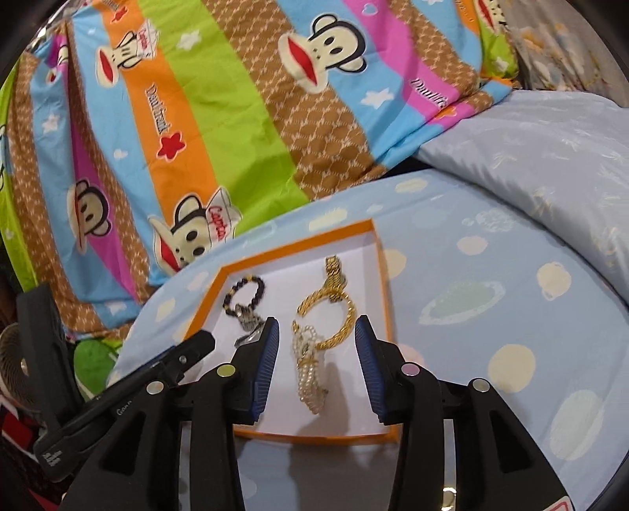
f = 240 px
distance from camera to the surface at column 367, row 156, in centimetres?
It's about 37.8 cm away.
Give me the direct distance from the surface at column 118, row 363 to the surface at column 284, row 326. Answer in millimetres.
I'd say 353 mm.
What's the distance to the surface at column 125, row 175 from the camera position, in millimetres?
392 mm.
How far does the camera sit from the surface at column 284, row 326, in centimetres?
I'd say 22.9 cm.
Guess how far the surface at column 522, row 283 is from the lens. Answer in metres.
Roughly 0.143 m from the viewpoint.
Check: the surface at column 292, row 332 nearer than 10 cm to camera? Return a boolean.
false
